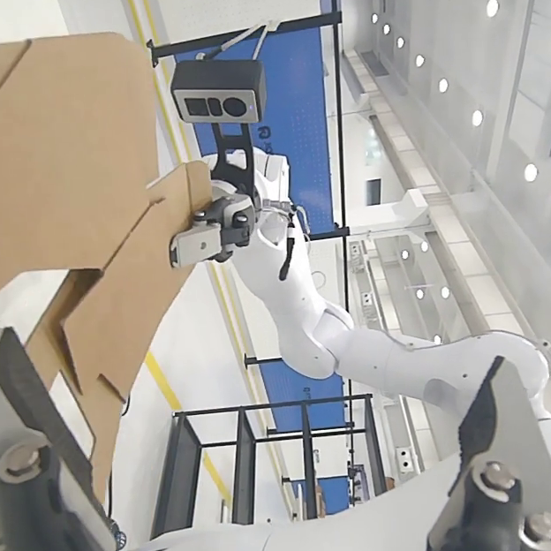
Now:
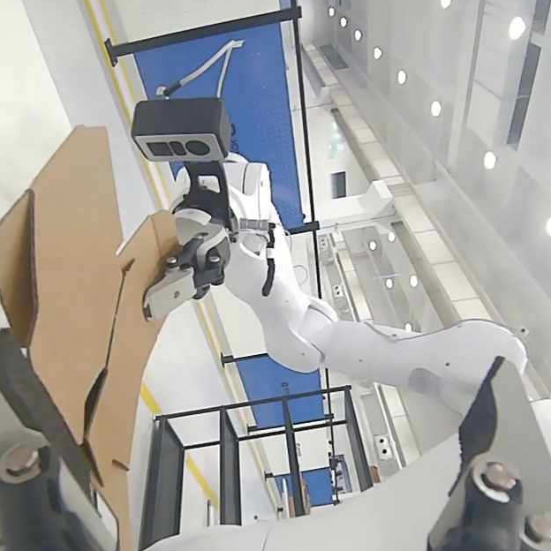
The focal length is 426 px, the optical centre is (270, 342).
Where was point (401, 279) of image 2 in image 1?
[432, 290]
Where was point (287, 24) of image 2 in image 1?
[327, 29]
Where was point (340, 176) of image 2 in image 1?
[375, 183]
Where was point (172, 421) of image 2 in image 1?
[191, 418]
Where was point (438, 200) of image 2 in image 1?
[475, 211]
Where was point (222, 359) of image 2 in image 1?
[245, 361]
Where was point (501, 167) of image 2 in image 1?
[543, 180]
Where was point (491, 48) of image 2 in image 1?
[537, 58]
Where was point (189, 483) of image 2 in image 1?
[204, 481]
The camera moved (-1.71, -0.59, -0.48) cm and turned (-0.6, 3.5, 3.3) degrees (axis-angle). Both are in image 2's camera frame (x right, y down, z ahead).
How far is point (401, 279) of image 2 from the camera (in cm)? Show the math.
In image 1: (432, 290)
Lens distortion: small
With the camera's turn undone = (432, 290) rotated by (0.6, -3.5, -3.3) degrees = (400, 278)
Parallax in x = 400 - 401 = -1 px, too small to triangulate
Estimated depth ~ 635.7 cm
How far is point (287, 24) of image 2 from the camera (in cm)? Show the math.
In image 1: (327, 29)
Lens distortion: too large to triangulate
Estimated depth ~ 246.2 cm
